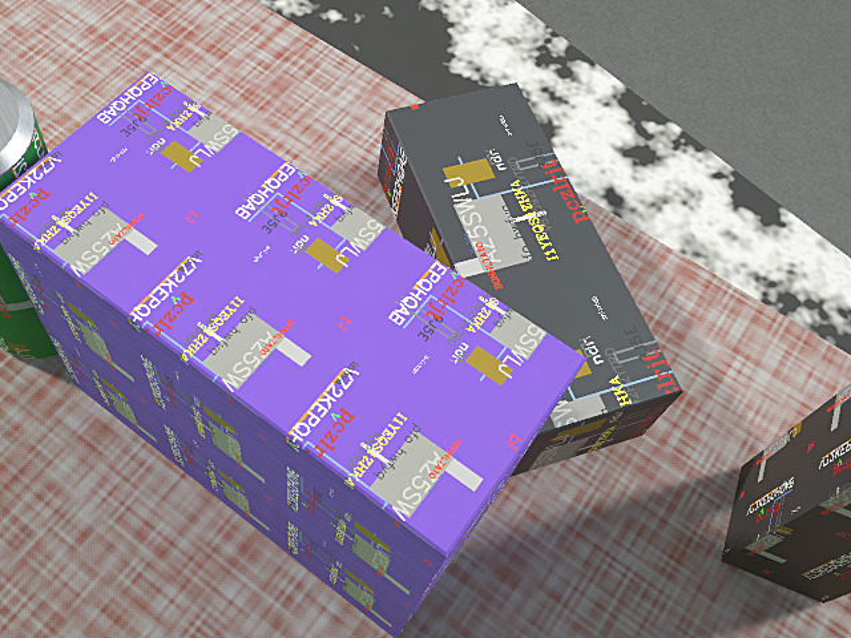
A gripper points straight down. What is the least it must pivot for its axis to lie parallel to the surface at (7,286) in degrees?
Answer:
0
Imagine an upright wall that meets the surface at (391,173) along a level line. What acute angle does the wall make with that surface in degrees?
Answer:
0
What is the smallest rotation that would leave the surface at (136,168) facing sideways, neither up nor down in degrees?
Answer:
90
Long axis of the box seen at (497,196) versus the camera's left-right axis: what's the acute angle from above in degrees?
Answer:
69
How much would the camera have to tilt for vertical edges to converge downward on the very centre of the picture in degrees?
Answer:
29
